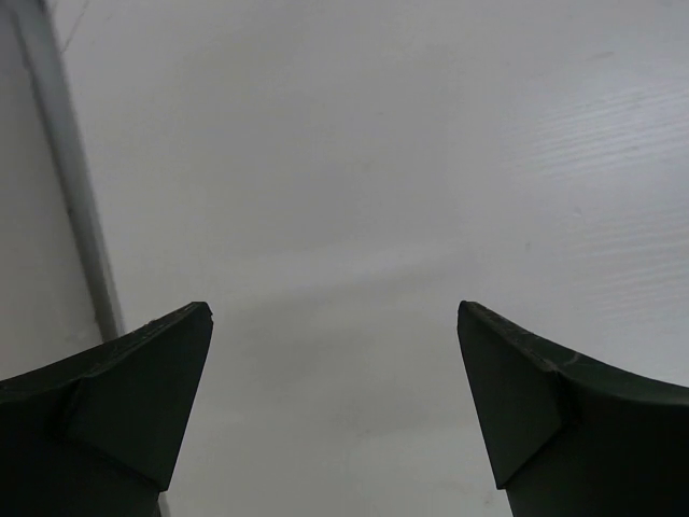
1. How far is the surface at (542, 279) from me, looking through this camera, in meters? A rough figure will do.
0.26m
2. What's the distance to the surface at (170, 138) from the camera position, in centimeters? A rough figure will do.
34cm
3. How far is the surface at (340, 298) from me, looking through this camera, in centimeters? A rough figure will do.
30cm
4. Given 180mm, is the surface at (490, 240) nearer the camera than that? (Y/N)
N
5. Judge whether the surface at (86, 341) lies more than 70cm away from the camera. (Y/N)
N
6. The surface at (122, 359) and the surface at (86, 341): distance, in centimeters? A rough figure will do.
40cm
